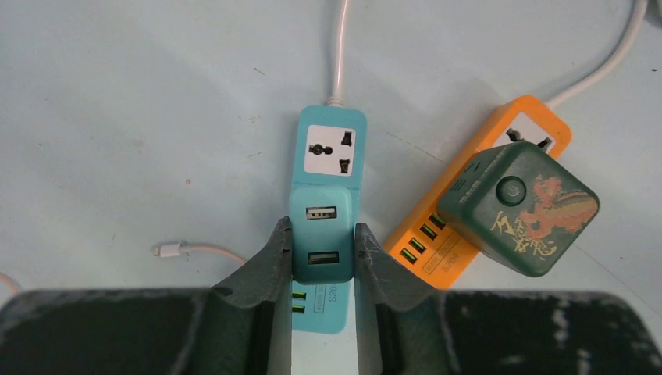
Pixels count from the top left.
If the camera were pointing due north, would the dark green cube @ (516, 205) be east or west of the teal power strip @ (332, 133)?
east
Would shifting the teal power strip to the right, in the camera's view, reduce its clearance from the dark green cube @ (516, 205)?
yes
